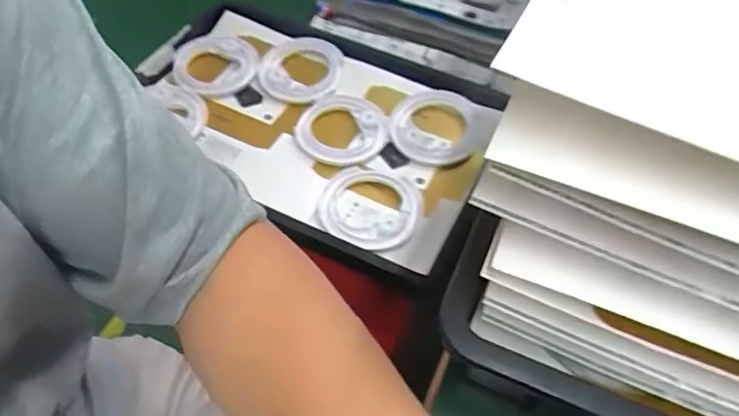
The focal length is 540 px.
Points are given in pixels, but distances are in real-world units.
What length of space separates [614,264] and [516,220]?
0.047 metres

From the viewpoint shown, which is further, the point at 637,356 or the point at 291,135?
the point at 291,135

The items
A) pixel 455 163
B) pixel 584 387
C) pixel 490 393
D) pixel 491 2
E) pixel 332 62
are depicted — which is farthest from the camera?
pixel 491 2

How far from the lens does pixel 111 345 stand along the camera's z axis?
1.606ft

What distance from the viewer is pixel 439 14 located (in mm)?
1286

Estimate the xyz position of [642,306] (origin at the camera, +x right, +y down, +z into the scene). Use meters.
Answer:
(0.125, 0.045, 0.247)

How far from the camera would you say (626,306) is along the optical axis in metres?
0.251

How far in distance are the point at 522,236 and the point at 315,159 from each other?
530 mm

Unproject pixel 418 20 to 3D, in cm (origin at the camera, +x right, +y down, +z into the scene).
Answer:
(11.9, -45.9, 133.1)

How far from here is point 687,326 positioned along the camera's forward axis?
242 millimetres

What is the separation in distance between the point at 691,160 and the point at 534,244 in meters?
0.077

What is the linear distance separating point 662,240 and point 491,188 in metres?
0.072

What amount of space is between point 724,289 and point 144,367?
1.470ft

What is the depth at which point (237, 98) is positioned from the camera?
819 millimetres

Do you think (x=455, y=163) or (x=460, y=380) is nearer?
(x=460, y=380)

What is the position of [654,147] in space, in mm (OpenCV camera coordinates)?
(109, -23, 207)

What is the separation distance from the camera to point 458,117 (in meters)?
0.803

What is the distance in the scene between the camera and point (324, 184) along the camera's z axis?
755 mm

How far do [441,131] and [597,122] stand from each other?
625 mm

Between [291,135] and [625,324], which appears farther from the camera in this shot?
[291,135]

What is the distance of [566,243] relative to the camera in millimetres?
248

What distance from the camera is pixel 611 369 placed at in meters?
0.292

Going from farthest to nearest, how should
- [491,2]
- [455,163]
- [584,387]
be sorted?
[491,2] → [455,163] → [584,387]
